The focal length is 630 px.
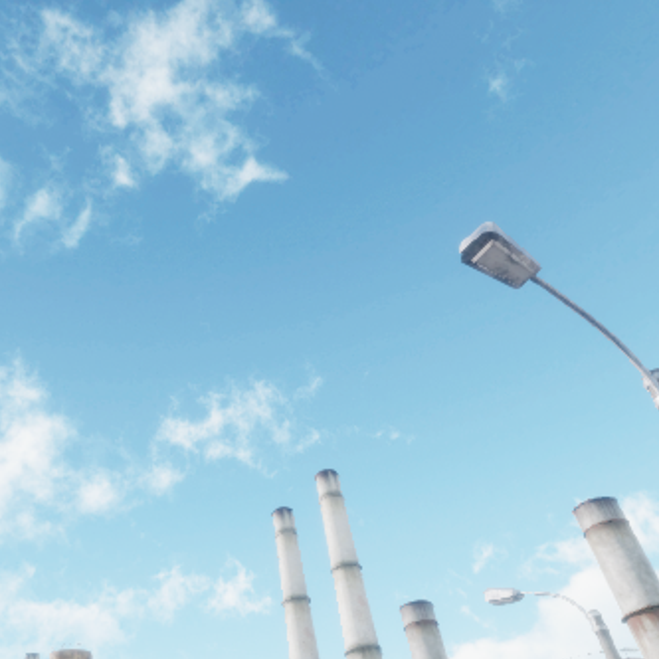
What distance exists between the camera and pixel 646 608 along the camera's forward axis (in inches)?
3070

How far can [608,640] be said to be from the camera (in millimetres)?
13933

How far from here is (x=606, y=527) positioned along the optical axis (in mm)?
85145

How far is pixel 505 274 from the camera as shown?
7754 mm

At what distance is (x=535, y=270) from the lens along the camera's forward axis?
780 cm

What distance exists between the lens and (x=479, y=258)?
761 centimetres

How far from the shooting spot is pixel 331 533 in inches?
1996

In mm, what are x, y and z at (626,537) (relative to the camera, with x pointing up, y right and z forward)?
(-26211, 35145, 84090)

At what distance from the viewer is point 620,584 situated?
81.1 m

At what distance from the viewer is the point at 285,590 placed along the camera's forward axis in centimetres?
5288
